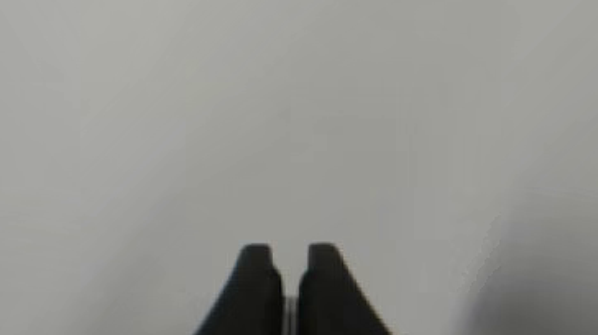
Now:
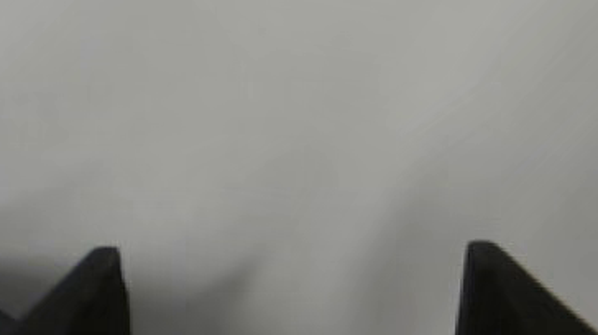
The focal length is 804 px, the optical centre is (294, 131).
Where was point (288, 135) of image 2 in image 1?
[492, 227]
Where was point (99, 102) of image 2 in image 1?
[240, 206]
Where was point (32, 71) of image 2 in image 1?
[161, 176]
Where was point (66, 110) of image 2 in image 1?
[202, 220]
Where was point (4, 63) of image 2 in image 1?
[130, 170]
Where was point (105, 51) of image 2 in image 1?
[245, 142]
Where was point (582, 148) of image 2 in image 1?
out of view
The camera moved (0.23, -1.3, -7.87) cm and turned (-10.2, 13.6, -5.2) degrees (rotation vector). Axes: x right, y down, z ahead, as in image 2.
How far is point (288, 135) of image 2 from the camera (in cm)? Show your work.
In image 1: (492, 227)
Lens distortion: small
Without the rotation = (492, 227) rotated by (10.2, -13.6, 5.2) degrees = (294, 91)
Disparity in y = 91 − 135 = -44 px
Pixels from centre = 91 − 131 = -40 px
Depth = (focal length × move down − pixels from centre × move ahead) / disparity = (804 × (-1.3) − (-40) × (-7.87)) / (-44) = (-1045.2 − 314.8) / (-44) = -1360 / (-44) = 30.9 cm
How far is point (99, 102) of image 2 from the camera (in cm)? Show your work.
In image 1: (240, 206)
Lens distortion: small
Without the rotation = (240, 206) rotated by (10.2, -13.6, 5.2) degrees = (41, 48)
Disparity in x = 41 − 99 = -58 px
Pixels from centre = 41 − 294 = -253 px
Depth = (focal length × move right − pixels from centre × move ahead) / disparity = (804 × 0.23 − (-253) × (-7.87)) / (-58) = (184.92 − 1991.11) / (-58) = -1806.19 / (-58) = 31.1 cm
